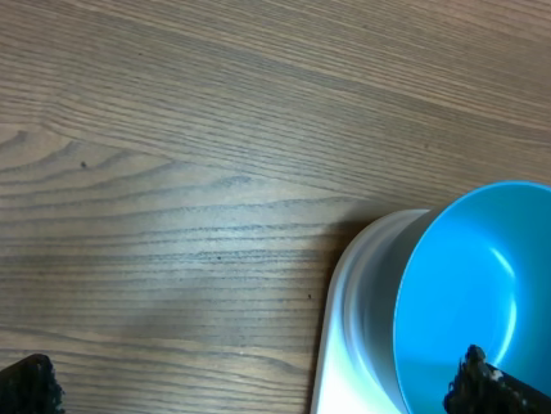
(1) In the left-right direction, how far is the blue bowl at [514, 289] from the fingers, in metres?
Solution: Right 0.180 m
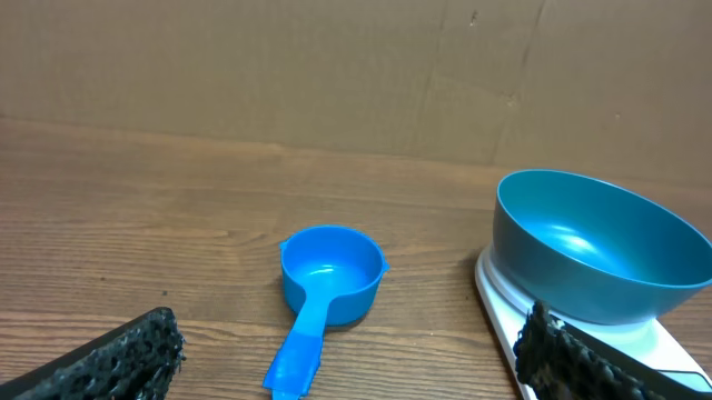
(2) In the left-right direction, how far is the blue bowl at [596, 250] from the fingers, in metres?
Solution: Right 0.242 m
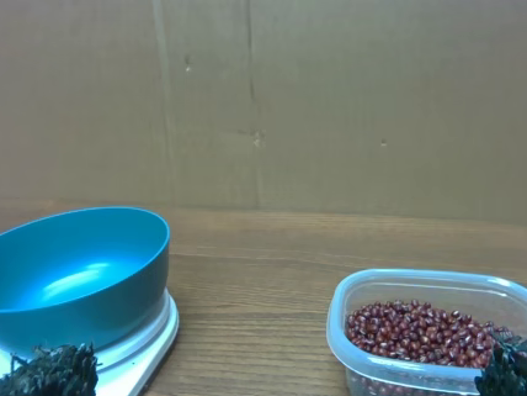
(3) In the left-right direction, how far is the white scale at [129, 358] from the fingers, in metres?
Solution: Left 0.133 m
